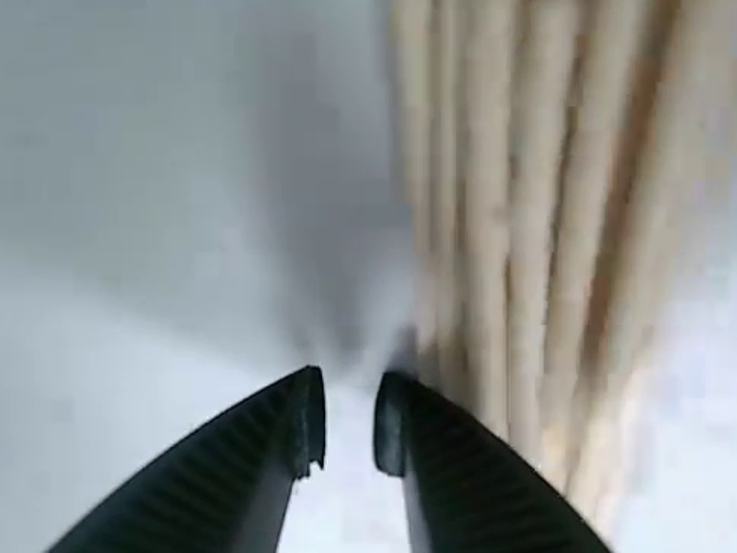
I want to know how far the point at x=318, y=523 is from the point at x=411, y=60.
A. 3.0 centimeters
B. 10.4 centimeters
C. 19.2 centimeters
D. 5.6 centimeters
B
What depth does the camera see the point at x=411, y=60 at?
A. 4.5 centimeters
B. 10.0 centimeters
B
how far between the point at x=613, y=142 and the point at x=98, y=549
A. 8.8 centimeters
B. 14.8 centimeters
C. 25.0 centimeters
A
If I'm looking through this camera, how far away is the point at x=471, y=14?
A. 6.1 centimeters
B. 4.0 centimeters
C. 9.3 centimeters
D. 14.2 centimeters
C
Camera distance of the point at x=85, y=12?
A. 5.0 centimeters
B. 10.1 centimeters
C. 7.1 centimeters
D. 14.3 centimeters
B
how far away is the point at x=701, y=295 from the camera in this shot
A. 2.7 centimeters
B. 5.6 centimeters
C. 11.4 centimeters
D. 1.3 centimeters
C
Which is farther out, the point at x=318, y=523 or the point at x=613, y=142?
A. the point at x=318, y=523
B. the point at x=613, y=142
A
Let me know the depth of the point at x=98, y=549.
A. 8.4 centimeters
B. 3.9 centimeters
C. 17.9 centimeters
A
